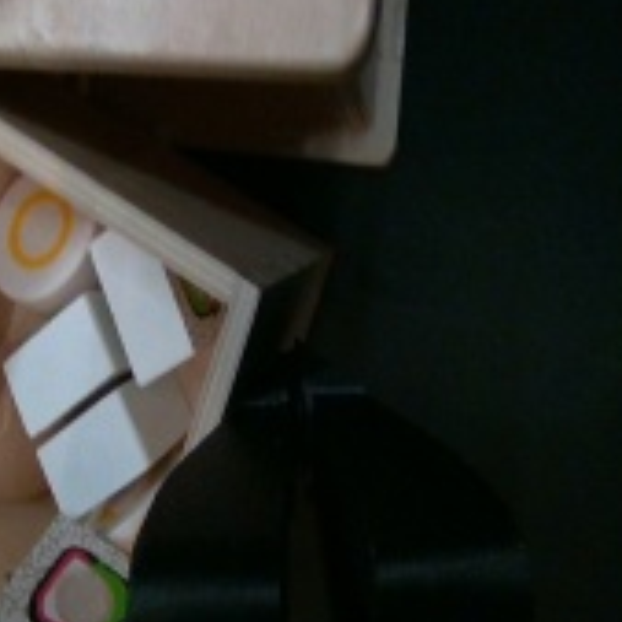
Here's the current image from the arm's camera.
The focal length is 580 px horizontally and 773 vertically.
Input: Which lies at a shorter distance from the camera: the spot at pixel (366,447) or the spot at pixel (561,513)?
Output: spot at pixel (366,447)
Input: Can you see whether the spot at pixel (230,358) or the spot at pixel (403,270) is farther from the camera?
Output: spot at pixel (403,270)
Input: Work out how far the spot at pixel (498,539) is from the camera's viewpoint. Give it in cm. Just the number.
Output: 7.5
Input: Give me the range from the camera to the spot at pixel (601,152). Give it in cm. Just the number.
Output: 18.1
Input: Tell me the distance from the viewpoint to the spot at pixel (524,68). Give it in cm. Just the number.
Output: 18.5
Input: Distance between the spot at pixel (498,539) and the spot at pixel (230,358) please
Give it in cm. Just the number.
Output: 5.6
